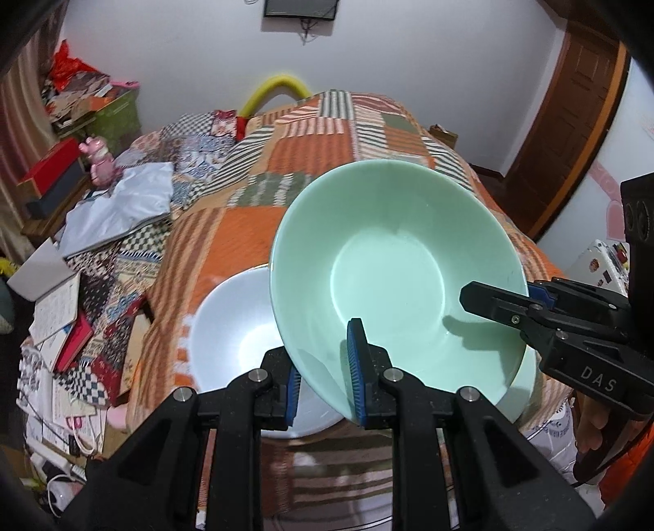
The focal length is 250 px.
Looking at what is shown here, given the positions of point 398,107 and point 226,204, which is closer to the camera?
point 226,204

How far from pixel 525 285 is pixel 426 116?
74.57 inches

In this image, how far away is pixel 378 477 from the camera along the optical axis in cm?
15.0

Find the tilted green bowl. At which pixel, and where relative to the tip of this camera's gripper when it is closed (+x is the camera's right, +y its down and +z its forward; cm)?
(393, 266), offset (4.2, -3.3, 2.7)

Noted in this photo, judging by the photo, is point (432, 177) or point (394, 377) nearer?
point (394, 377)

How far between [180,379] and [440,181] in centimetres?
25.6

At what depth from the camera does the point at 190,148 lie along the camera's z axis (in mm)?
787

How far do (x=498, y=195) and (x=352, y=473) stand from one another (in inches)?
93.64

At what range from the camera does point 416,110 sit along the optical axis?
58.43 inches

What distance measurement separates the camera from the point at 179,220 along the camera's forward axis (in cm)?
36.0

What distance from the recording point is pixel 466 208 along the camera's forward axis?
143 millimetres

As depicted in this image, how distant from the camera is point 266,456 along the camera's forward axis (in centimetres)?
15.5

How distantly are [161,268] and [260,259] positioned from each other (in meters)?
0.154

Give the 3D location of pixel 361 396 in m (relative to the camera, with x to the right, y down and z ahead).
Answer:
(0.011, 0.042, 0.071)

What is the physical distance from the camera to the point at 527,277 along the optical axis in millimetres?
322

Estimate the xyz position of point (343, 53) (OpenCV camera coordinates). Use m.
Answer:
(0.094, -1.275, 1.124)

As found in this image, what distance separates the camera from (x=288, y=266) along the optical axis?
0.108 m

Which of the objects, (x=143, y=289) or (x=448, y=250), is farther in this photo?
(x=143, y=289)
